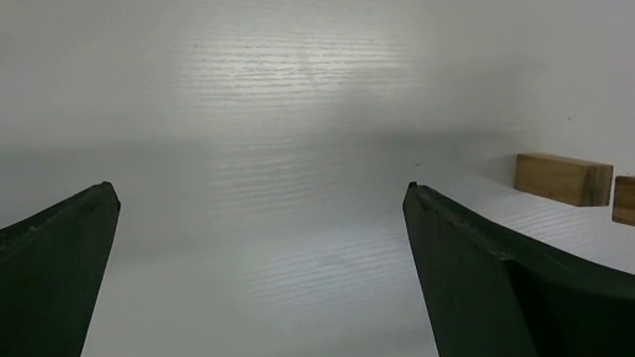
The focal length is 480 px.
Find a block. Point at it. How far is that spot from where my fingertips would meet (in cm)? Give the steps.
Where the fingertips would meet: pixel (258, 193), depth ≈ 14.9 cm
Block: pixel (577, 182), depth ≈ 33.1 cm
Forward = object depth − fingertip depth = 33.1 − 14.9 = 18.2 cm
Right of the fingertips ≈ 21.2 cm
Down from the fingertips ≈ 1.6 cm
Total distance = √(forward² + right² + down²) = √(18.2² + 21.2² + 1.6²) = 28.0 cm
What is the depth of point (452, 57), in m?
0.353
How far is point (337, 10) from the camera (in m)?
0.322
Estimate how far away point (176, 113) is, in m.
0.295
